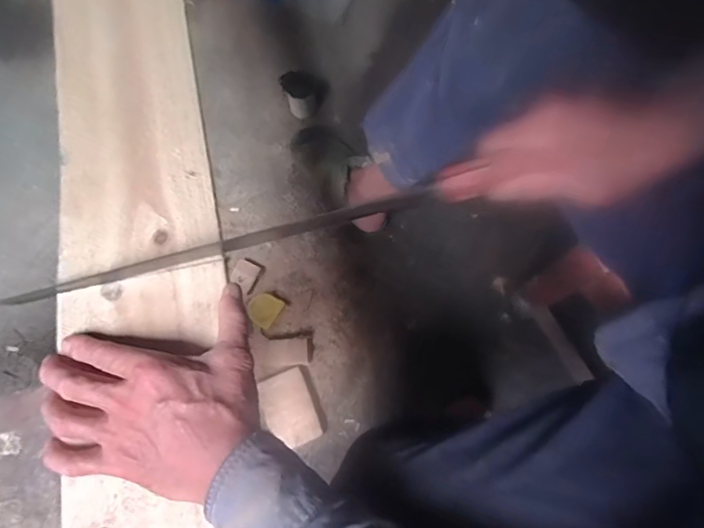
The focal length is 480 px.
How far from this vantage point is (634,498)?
35.2cm

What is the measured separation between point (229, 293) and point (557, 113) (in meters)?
0.27

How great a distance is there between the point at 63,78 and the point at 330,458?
646 mm

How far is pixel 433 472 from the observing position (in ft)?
1.17

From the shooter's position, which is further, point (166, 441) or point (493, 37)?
point (493, 37)

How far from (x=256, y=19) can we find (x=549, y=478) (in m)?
1.01

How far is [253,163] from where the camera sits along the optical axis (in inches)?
37.61

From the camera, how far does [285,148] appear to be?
0.96 meters

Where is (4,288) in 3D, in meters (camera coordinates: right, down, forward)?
(-0.635, 0.044, 0.876)

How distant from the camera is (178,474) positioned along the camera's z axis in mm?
319

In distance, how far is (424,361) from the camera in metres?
0.86

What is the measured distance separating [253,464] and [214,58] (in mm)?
885

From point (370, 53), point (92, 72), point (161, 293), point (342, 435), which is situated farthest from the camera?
point (370, 53)

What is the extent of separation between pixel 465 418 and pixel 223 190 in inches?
24.26

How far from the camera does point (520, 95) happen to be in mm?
514

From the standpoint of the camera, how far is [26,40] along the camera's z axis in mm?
968

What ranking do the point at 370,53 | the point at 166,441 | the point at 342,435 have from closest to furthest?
the point at 166,441
the point at 342,435
the point at 370,53

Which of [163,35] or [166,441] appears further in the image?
[163,35]

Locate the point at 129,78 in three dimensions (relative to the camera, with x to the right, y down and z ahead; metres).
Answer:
(-0.214, -0.179, 0.461)

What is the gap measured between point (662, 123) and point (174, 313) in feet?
1.18

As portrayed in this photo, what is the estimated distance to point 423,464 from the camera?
1.184 feet

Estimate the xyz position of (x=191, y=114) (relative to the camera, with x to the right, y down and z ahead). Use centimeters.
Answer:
(-14.8, -13.8, 44.2)
